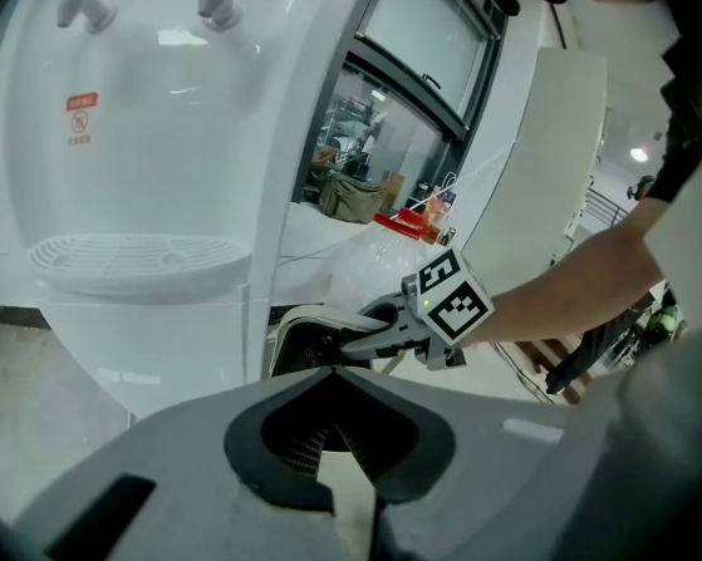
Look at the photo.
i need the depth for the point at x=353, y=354 approximately 25.2 cm
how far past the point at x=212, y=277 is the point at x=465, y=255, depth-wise approximately 90.2 cm
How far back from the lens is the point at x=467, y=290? approximately 17.4 cm
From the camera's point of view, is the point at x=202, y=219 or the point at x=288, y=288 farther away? the point at x=288, y=288
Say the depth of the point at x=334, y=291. approximately 54.1 cm
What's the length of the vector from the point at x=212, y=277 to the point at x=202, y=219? approximately 5.4 cm
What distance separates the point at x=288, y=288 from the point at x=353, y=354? approximately 39.9 cm
